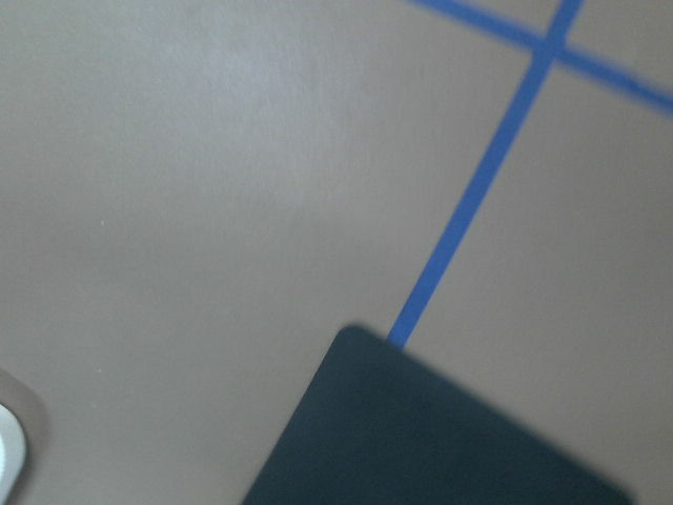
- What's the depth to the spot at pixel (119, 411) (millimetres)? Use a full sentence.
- The spot at pixel (119, 411) has a depth from the camera of 282 mm.
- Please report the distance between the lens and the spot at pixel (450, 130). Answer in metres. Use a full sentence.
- The estimated depth of the spot at pixel (450, 130) from the camera is 0.255 m.
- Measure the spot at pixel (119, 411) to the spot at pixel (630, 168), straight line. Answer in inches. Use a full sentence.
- The estimated distance from the spot at pixel (630, 168) to the spot at pixel (119, 411) is 12.1 in.
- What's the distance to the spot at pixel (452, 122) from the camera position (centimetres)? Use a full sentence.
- The z-distance from the camera to the spot at pixel (452, 122) is 25.5 cm.
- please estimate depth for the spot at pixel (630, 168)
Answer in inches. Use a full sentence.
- The z-distance from the camera to the spot at pixel (630, 168) is 9.6 in.
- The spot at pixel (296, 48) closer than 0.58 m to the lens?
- yes
